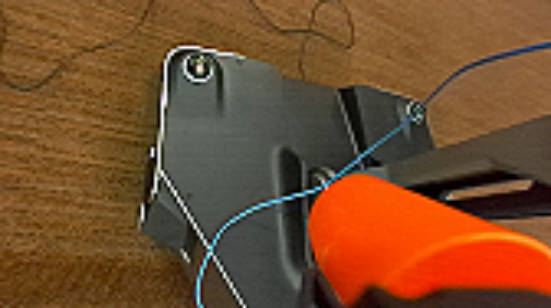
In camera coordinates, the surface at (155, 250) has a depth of 25.8 inches.
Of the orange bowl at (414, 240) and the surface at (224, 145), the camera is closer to the orange bowl at (414, 240).
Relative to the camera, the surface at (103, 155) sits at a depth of 25.3 inches.
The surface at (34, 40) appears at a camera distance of 25.7 inches.
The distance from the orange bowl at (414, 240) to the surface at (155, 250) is 25.6 inches.
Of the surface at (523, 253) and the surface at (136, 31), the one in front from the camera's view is the surface at (523, 253).
